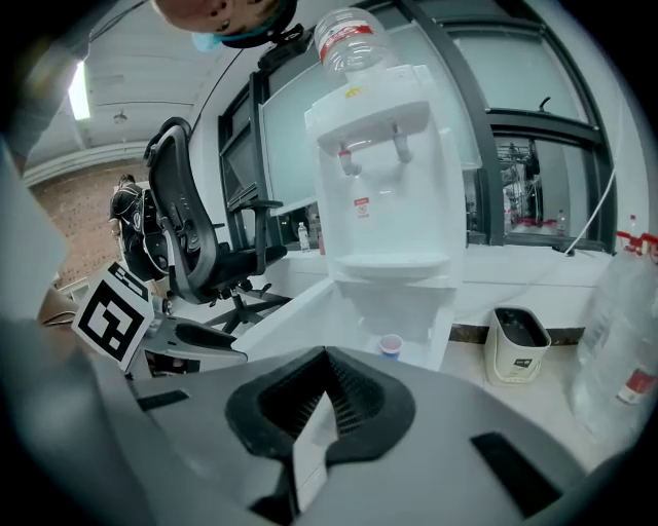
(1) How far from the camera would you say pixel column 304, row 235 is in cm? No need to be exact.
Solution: Depth: 108 cm.
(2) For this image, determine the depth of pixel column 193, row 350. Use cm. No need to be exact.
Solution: Close to 12 cm.
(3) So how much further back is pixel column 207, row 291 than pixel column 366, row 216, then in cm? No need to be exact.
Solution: Just about 23 cm.
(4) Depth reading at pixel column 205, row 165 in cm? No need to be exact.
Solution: That's 145 cm.
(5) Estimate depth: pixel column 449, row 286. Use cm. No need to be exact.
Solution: It's roughly 24 cm from the lens.
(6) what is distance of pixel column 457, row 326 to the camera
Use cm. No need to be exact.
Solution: Pixel column 457, row 326 sits about 51 cm away.
